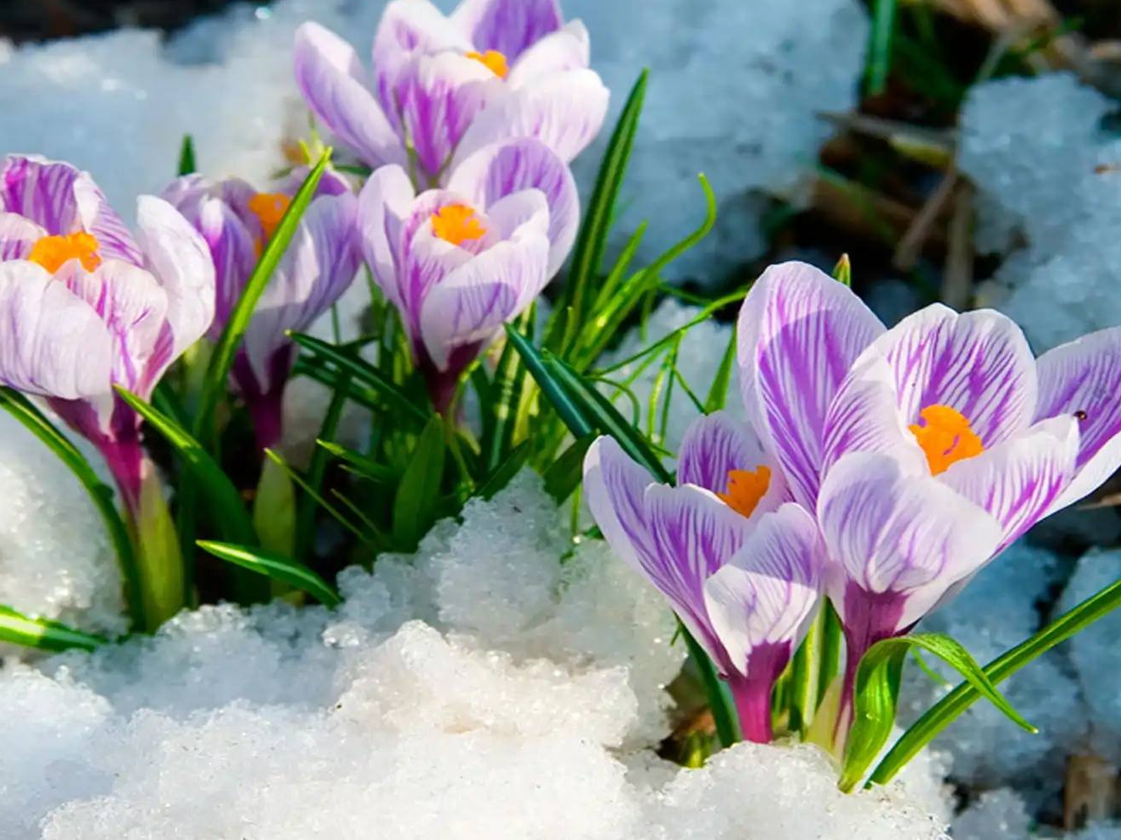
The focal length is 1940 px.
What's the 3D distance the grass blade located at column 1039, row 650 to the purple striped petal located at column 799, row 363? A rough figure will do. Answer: roughly 7 centimetres
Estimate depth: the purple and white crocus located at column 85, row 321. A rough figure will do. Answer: roughly 33 centimetres
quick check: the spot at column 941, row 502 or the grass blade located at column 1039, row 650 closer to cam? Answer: the spot at column 941, row 502
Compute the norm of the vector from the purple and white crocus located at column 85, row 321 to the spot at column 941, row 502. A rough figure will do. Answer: roughly 15 centimetres
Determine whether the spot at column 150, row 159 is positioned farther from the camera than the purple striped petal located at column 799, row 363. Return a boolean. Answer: true
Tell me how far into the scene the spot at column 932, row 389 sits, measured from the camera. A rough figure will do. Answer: roughly 32 centimetres
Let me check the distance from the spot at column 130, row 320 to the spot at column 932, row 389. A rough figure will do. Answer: roughly 14 centimetres
